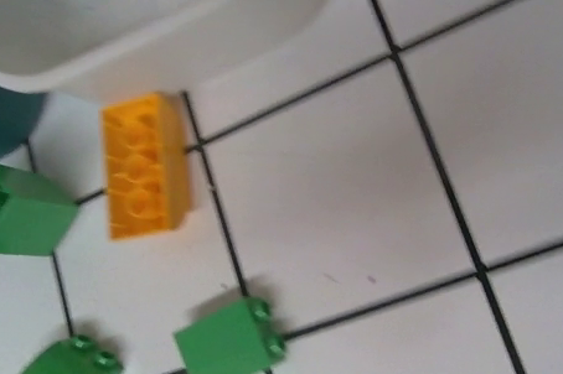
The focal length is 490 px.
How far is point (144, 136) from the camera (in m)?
0.22
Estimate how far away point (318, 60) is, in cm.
22.2
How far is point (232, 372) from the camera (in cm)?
20.6
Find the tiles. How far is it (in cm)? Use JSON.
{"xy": [329, 202], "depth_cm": 21.5}
